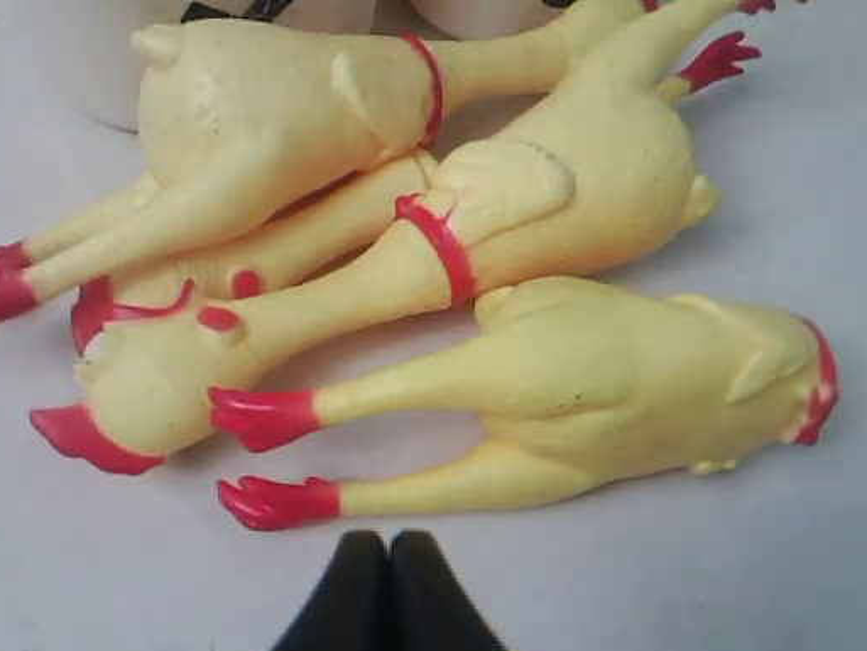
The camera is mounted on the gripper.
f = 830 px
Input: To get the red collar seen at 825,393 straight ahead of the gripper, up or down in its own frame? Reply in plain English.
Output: For pointing at the red collar seen at 825,393, the required vertical shift in the gripper frame is down.
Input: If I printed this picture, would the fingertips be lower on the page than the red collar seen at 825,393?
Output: Yep.
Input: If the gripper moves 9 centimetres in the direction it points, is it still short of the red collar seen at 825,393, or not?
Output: yep
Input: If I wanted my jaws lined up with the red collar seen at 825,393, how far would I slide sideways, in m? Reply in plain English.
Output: The TCP must translate sideways to align with the red collar seen at 825,393, by 0.158 metres to the right.
